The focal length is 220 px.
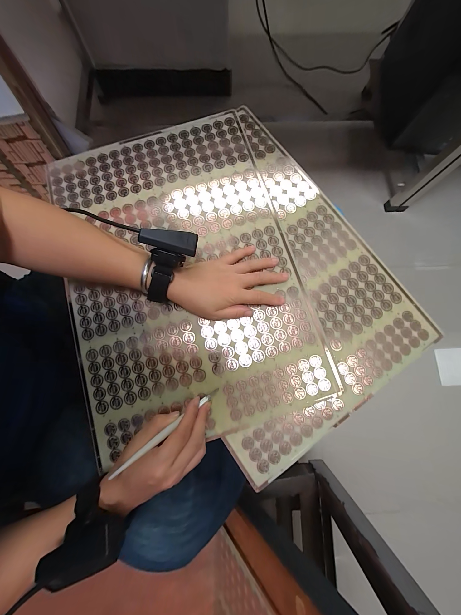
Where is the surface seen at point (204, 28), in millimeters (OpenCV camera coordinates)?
(-82, -885, 703)

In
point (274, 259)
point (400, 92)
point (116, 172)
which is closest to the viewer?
point (274, 259)

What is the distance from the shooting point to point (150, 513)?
0.292 metres

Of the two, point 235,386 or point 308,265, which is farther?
point 308,265

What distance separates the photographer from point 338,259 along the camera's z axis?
0.357m

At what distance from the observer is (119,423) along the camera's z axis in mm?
310

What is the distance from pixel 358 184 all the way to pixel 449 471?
1681 mm

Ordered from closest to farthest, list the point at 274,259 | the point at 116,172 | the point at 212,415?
the point at 212,415, the point at 274,259, the point at 116,172

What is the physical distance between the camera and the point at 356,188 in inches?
36.22

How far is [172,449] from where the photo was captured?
0.254 m

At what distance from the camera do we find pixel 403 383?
1485 millimetres

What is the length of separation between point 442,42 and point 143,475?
132.0 cm

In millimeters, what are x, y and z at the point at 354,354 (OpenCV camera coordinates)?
(185, 70, 330)

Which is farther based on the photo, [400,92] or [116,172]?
[400,92]

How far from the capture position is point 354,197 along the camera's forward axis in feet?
3.062

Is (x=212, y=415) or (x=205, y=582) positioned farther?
(x=205, y=582)

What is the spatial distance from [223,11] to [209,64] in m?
0.289

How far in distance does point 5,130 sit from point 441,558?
227.0cm

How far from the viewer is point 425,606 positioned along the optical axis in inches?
9.76

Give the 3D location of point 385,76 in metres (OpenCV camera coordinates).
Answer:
(0.601, -0.898, 0.858)

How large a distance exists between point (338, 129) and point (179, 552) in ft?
4.009

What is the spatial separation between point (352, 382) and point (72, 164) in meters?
0.583

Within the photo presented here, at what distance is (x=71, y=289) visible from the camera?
0.345 metres
